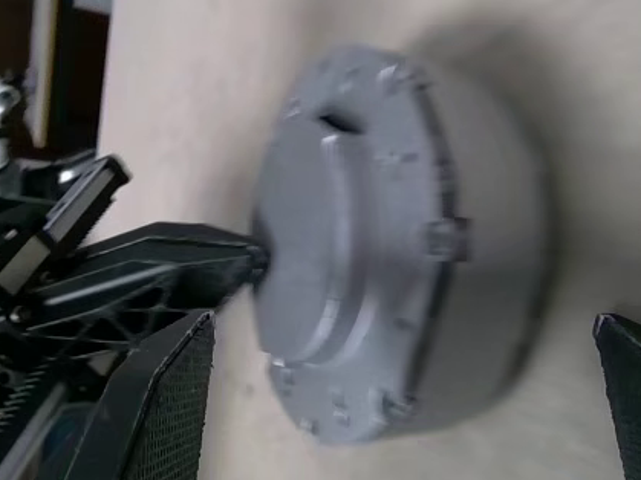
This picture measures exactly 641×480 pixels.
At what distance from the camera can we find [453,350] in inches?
3.90

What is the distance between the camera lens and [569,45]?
4.27 inches

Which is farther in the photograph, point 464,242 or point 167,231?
point 167,231

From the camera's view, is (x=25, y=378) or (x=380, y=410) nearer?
(x=380, y=410)

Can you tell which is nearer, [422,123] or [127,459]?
[127,459]

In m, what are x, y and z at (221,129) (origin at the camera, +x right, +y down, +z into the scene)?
(-0.045, -0.050, 0.275)

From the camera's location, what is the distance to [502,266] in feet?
0.324

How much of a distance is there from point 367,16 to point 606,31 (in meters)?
0.088

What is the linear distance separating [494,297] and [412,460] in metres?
0.060

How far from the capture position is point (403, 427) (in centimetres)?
10.5

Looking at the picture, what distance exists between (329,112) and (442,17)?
0.045 m

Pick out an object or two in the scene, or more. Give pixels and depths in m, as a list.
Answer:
- housing (375, 262): 0.105 m

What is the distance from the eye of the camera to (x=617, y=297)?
0.097 meters

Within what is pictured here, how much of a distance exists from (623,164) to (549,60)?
27 millimetres

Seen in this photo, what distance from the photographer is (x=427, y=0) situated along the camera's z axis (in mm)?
151

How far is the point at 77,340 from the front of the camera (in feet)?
0.517

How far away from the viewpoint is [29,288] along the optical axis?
0.154 m

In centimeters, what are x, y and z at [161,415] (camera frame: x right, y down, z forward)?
(-2.0, 2.2, 7.5)
